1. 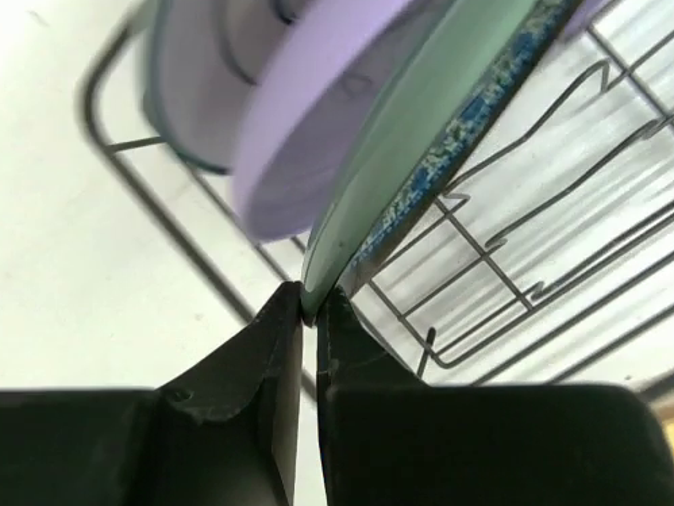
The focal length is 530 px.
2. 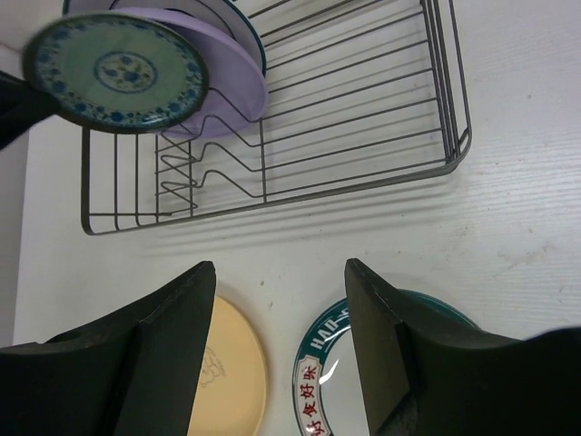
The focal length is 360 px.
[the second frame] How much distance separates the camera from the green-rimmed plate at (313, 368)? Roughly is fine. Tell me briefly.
About 36 centimeters from the camera.
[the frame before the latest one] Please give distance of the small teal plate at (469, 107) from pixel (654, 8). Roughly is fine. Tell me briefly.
~21 centimeters
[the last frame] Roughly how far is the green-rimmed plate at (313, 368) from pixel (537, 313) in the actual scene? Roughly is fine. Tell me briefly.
Around 21 centimeters, point to point.
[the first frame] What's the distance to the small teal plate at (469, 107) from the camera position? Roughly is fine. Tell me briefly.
Close to 12 centimeters.
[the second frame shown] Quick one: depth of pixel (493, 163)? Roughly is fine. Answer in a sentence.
Its depth is about 32 centimeters.
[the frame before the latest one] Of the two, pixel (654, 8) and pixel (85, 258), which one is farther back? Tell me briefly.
Pixel (85, 258), I'd say.
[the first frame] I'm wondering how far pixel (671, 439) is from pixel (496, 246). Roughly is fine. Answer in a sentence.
It's about 15 centimeters.
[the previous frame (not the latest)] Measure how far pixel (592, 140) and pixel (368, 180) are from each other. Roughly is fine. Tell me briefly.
Roughly 21 centimeters.
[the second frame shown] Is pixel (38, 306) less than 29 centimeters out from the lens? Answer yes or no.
no
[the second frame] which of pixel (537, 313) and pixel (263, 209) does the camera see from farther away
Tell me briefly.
Probably pixel (263, 209).
